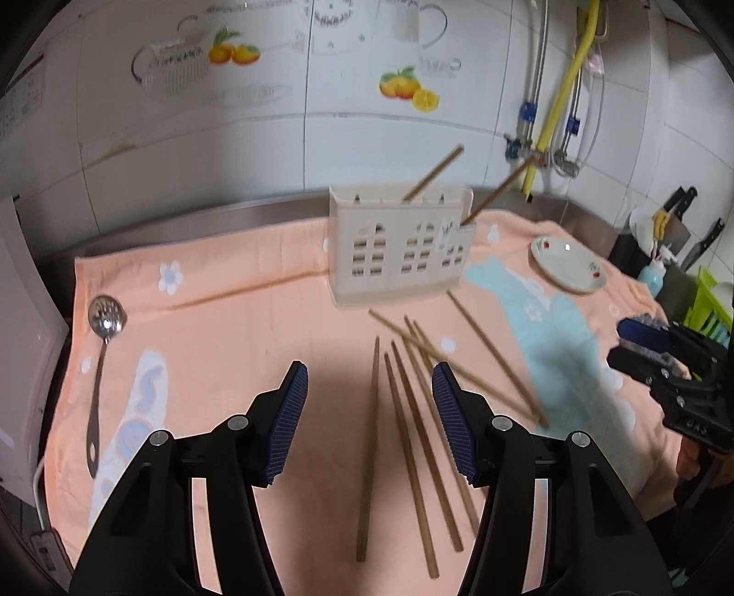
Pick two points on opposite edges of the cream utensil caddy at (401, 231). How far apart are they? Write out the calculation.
Actual span ≈ 15.1 cm
Edges: (400, 184), (403, 298)
Apparent span = √((403 − 400)² + (298 − 184)²) = 114 px
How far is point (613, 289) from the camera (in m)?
0.420
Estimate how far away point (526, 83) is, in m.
0.354
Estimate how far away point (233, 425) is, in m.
0.071
